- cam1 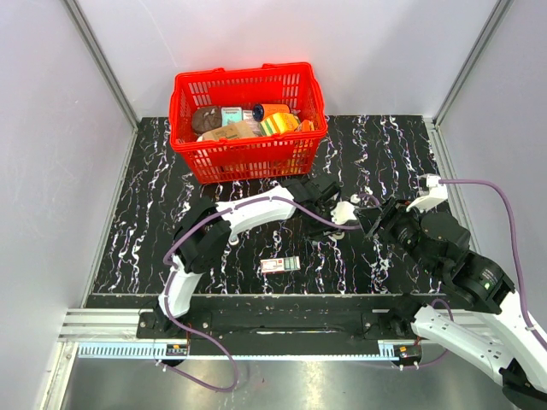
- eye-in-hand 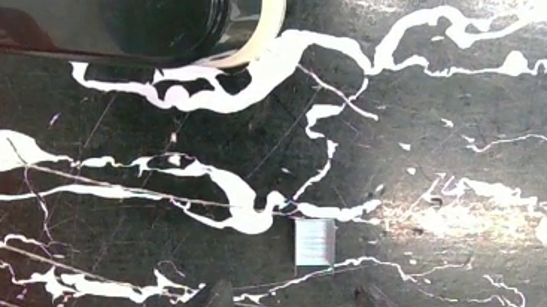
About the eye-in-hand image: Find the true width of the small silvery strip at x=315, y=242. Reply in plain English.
My estimate is 0.014 m.
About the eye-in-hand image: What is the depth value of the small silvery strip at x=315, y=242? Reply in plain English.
Looks like 0.192 m.
